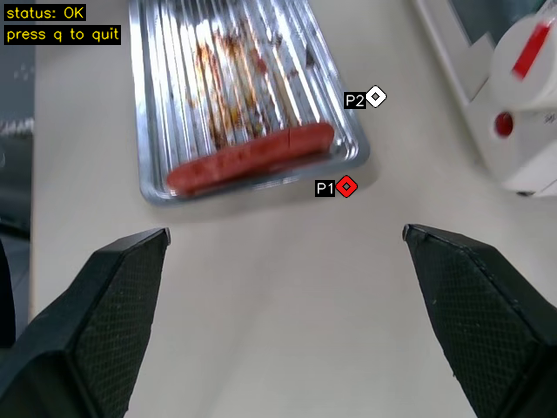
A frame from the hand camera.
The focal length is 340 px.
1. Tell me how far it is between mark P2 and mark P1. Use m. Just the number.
0.081
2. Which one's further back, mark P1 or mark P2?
mark P2
